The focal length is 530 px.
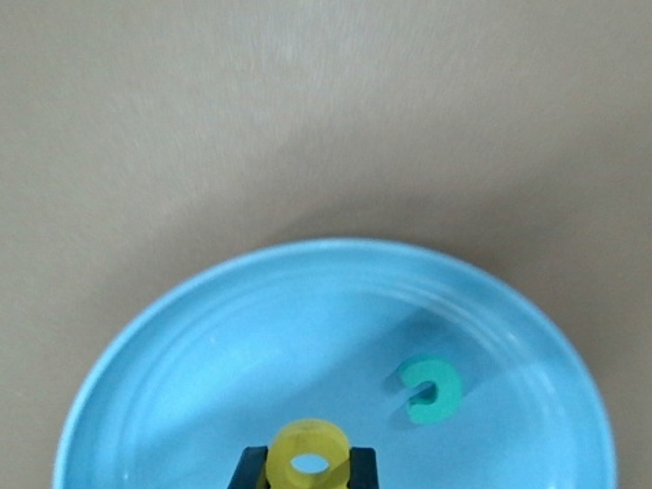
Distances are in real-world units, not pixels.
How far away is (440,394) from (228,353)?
8.0 cm

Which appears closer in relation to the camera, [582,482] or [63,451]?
[63,451]

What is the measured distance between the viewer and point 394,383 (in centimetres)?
19.8

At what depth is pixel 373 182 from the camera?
19.0 centimetres

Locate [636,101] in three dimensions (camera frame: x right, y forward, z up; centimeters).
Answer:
(11.0, 18.8, 5.1)

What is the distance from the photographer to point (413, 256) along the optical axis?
17.5 cm

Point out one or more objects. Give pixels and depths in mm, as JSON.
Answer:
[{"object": "blue plate", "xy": [172, 340], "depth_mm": 187}]

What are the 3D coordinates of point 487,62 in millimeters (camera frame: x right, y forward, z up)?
(56, 184, 63)

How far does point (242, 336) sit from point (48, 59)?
113 millimetres

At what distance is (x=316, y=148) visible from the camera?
187mm

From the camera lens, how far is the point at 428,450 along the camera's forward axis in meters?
0.202

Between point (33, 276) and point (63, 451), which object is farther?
point (33, 276)

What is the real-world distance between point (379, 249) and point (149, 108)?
0.299 ft

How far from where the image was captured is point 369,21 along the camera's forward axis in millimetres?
181

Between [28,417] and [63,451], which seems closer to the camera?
[63,451]

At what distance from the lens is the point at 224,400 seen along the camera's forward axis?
0.197 m

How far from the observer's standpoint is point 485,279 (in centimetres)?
17.4

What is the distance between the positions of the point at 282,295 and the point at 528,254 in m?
0.092
